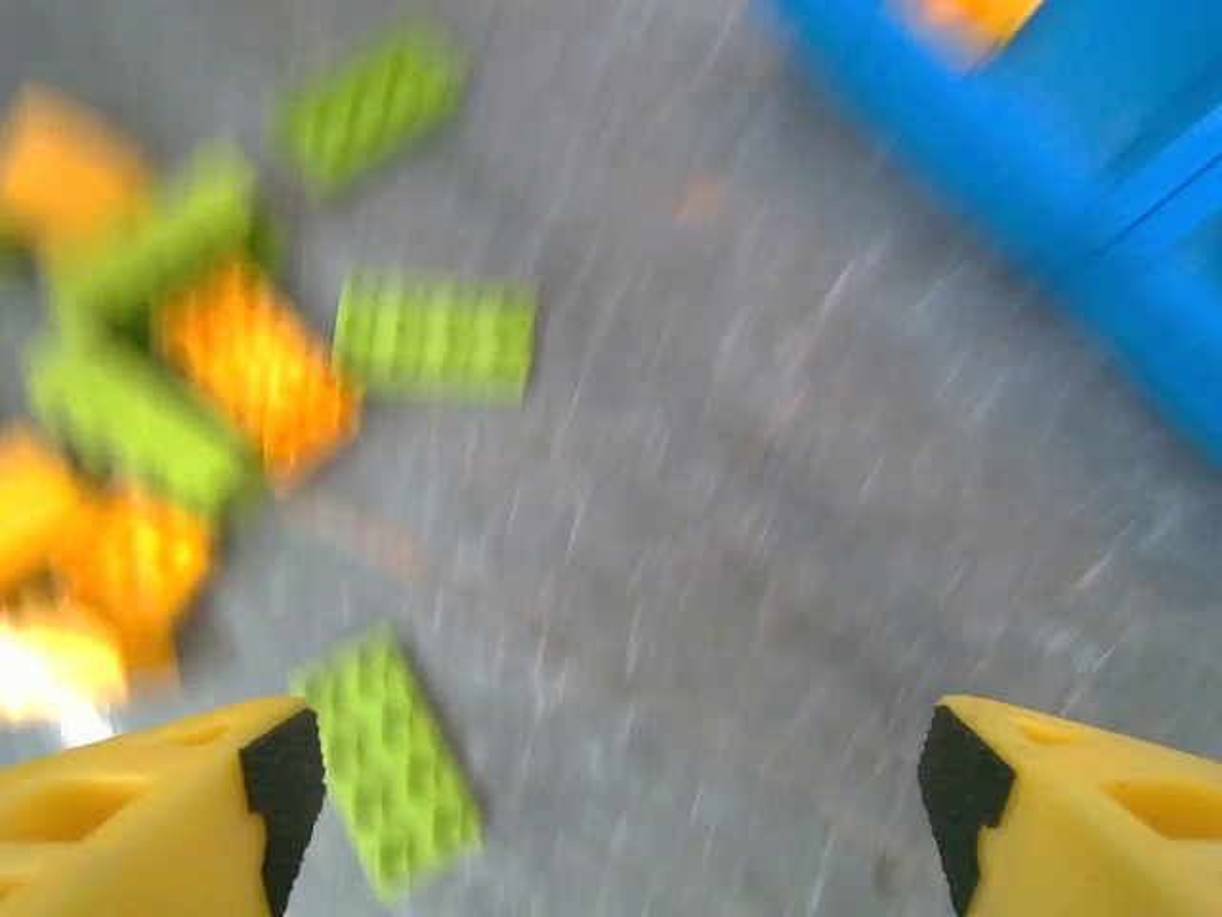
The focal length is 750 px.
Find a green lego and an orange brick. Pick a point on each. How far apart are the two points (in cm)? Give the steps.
Green lego: at (396, 784), depth ≈ 21.3 cm
Orange brick: at (73, 176), depth ≈ 22.8 cm
Offset across the image ≈ 20.8 cm
Depth offset = 22.8 - 21.3 = 1.5 cm
Straight-line distance = sqrt(offset across the image^2 + depth offset^2) = sqrt(20.8^2 + 1.5^2) = 20.9 cm
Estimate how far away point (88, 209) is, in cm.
23.2
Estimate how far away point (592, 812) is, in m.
0.23
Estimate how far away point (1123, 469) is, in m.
0.28
